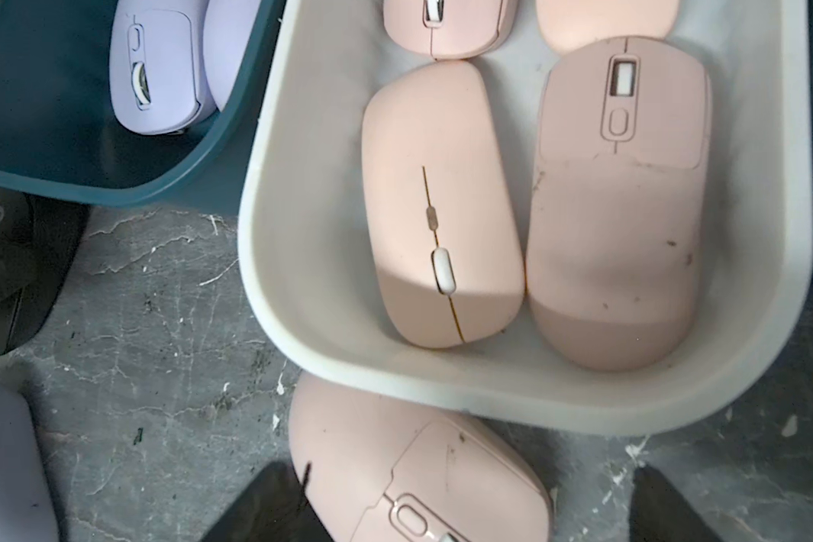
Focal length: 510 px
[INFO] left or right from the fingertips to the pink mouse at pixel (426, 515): left
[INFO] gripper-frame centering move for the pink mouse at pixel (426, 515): left by 0.5 in, down by 2.6 in
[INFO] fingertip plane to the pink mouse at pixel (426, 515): 1.5 in
